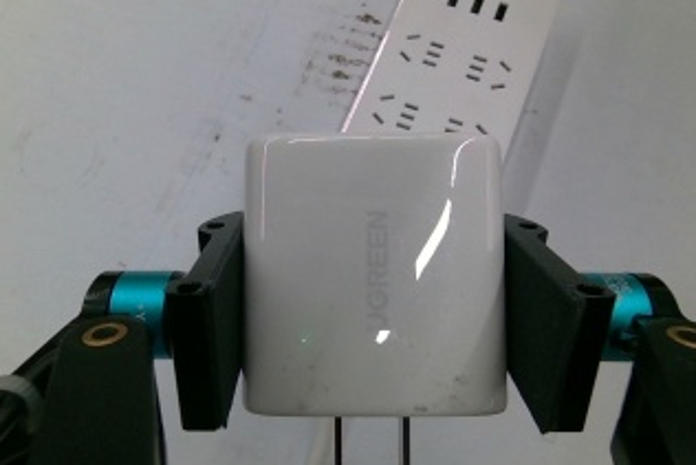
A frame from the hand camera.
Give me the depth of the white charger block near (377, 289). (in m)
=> It's roughly 0.091 m from the lens.
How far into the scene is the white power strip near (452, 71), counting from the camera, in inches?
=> It's roughly 10.4 in from the lens.
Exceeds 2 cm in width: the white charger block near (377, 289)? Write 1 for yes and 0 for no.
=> 1
